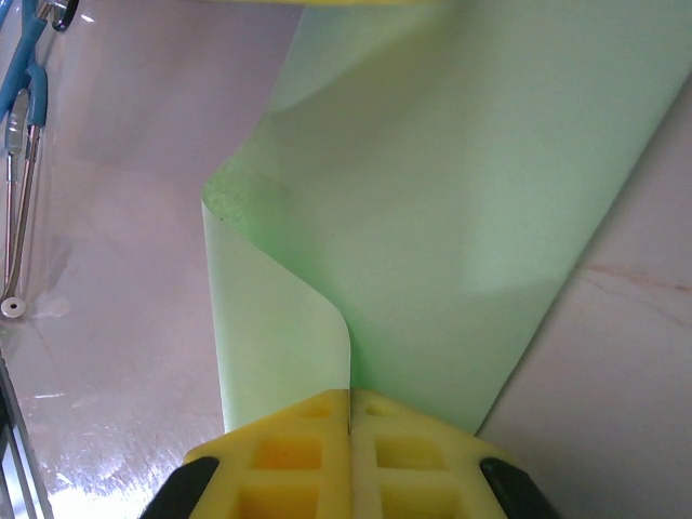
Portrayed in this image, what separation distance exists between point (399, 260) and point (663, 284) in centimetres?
4.7

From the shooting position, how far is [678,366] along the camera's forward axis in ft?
0.204

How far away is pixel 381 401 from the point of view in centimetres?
8.3

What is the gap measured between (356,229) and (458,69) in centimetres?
4.1

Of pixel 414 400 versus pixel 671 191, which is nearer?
pixel 671 191

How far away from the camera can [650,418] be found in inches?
2.50

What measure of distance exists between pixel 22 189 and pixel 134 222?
0.157m

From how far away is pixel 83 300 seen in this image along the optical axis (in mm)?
212

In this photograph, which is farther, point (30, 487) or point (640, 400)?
point (30, 487)

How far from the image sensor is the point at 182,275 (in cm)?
15.3

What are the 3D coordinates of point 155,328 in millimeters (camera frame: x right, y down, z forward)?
(-72, 26, 162)

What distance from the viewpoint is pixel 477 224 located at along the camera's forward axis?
0.275 feet

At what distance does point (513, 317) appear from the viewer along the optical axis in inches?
3.06

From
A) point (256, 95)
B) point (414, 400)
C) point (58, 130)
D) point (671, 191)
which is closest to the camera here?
point (671, 191)

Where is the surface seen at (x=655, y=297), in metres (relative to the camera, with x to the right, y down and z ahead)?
(0.048, 0.006, 0.064)

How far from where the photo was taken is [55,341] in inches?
9.17

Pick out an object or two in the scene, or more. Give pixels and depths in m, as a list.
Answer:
- paper sheet (465,216): 0.086 m

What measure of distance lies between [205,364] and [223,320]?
0.019 m
